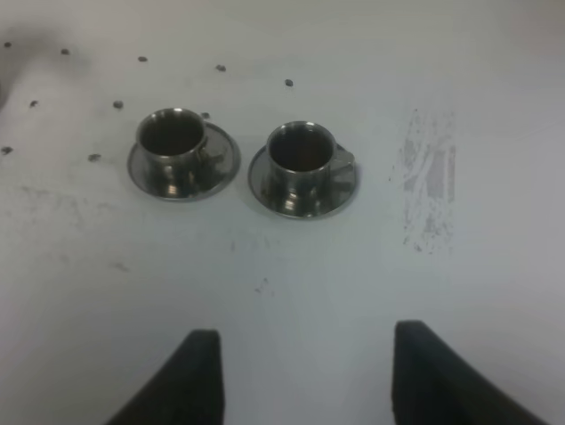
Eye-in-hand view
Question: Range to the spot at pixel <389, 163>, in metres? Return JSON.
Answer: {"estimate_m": 0.481}

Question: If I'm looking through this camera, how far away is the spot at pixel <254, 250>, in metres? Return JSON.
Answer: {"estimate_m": 0.422}

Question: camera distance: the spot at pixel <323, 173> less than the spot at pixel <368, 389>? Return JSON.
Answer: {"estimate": false}

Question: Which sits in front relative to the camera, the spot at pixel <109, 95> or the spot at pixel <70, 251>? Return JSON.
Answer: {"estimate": "spot at pixel <70, 251>"}

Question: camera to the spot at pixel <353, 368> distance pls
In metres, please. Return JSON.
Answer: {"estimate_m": 0.364}

